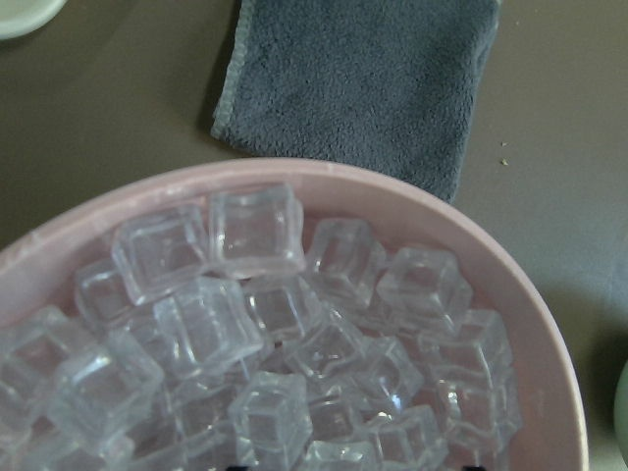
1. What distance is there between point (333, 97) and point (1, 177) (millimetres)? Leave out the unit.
141
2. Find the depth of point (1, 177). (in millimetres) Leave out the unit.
176
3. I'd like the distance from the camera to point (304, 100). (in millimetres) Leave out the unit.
207
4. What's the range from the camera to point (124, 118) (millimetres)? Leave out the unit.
191
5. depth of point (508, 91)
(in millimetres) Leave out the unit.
257
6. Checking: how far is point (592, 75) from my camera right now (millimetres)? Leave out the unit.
278
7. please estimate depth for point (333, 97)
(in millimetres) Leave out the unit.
211
